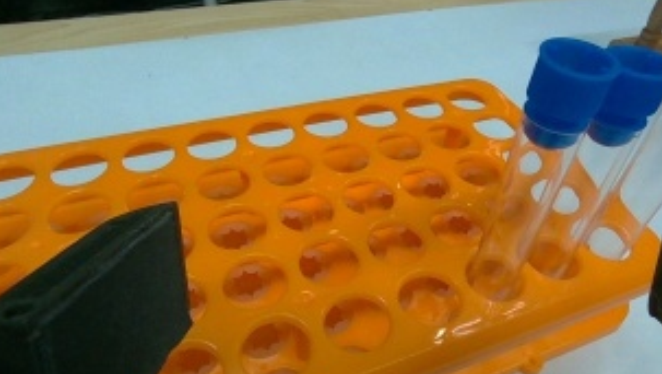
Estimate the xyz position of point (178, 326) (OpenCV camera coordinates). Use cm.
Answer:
(-2.6, 2.4, 8.2)

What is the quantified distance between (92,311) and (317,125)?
0.17 meters

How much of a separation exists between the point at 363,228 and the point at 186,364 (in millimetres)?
64

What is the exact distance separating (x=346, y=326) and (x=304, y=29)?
284mm

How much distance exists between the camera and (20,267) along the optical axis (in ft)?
0.47

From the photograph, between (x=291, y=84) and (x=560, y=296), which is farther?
(x=291, y=84)

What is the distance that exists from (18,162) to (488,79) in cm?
27.2

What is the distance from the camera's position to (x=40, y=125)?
27.0cm

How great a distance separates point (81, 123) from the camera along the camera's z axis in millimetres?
274

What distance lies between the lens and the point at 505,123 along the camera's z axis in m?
0.20

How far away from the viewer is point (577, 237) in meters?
0.14

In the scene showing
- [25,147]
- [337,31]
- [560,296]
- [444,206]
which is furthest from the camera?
[337,31]

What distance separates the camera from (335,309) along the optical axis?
0.439 feet

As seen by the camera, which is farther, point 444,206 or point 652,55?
point 444,206

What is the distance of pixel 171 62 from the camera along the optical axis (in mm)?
324

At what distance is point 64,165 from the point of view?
177mm

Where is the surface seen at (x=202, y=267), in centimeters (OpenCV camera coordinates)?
(-3.7, 2.4, 14.1)

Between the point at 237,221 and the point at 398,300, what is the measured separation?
6.0 centimetres

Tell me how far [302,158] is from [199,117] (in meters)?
0.12

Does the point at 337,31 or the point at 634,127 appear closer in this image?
the point at 634,127

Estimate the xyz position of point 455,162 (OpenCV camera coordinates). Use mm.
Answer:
(48, -9, 178)

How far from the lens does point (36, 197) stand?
0.16 metres

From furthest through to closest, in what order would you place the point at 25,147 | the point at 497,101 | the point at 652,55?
the point at 25,147
the point at 497,101
the point at 652,55
